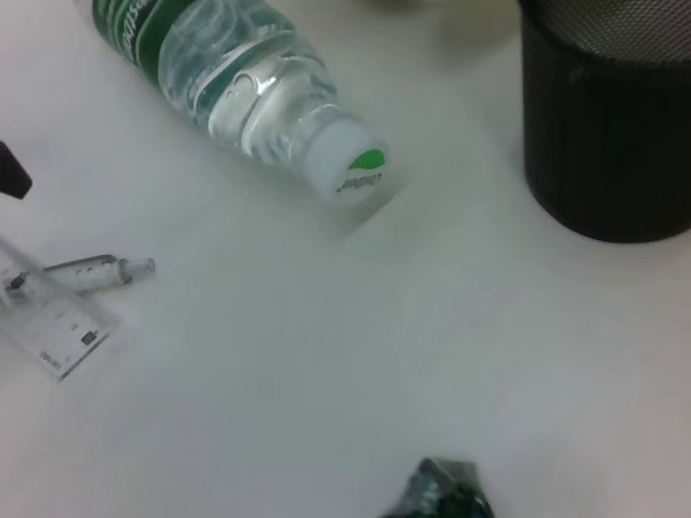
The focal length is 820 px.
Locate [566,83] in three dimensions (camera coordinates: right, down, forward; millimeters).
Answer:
(67, -53, 252)

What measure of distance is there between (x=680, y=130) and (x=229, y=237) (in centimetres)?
18.4

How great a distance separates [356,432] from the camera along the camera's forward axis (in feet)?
0.988

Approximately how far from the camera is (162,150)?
38.5 centimetres

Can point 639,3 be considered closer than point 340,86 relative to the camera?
Yes

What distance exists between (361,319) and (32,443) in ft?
0.450

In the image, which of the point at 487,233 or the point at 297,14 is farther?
the point at 297,14

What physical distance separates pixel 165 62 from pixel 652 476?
0.807 feet

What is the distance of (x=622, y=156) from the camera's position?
27.2 cm

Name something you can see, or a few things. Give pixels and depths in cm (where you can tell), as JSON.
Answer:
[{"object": "pen holder", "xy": [645, 93], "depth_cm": 23.9}, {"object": "clear ruler", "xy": [11, 289]}]

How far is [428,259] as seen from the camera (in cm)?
33.0

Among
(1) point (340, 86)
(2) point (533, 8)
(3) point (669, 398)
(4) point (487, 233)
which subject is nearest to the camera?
(2) point (533, 8)

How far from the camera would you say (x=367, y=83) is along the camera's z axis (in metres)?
0.379

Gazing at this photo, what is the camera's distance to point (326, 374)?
1.032 feet

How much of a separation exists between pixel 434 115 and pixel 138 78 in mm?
150

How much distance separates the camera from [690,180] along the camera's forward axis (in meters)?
0.285

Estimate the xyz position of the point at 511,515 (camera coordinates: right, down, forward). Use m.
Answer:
(0.056, 0.086, 0.277)

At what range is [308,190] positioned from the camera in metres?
0.358
